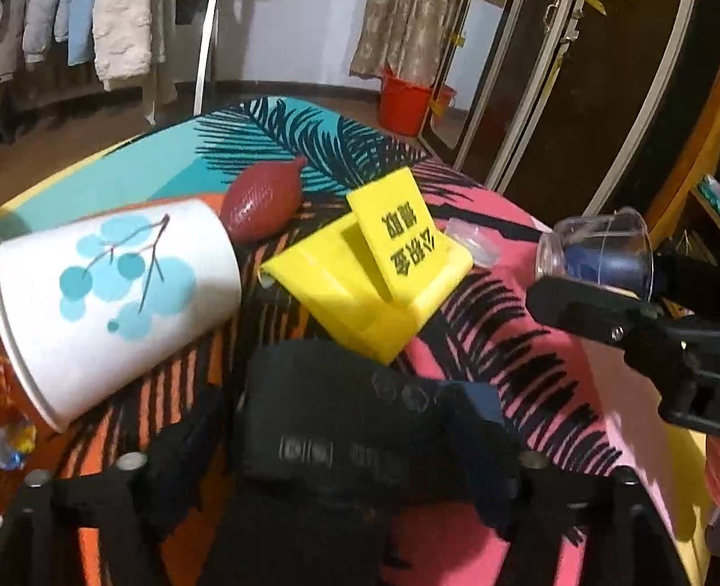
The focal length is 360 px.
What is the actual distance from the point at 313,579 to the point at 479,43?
233.9 cm

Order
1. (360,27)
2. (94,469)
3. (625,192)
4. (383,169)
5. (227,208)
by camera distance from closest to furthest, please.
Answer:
(94,469) < (227,208) < (383,169) < (625,192) < (360,27)

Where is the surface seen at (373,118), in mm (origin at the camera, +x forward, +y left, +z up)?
(1747, -86, 935)

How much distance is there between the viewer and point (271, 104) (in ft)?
1.115

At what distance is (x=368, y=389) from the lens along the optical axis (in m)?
0.117

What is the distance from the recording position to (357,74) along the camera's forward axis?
177.8 centimetres

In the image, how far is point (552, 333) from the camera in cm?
19.8

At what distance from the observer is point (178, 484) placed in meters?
0.068

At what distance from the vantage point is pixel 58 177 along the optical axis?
192 mm

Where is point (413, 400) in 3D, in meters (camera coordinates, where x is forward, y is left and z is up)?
(0.120, -0.019, -0.038)

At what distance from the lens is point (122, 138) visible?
47.55 inches

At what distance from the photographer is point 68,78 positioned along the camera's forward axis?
1.184m

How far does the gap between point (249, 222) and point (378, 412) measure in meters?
0.111

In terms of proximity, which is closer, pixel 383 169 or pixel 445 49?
pixel 383 169

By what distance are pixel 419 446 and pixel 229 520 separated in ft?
0.209

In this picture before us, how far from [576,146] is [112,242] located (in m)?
0.993

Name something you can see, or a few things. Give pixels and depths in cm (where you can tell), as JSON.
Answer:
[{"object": "dark red bulb", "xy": [264, 198], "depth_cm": 17.2}, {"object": "black pouch", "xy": [347, 417], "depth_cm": 10.6}, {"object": "yellow sign holder", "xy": [376, 273]}]

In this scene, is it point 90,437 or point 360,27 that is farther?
point 360,27
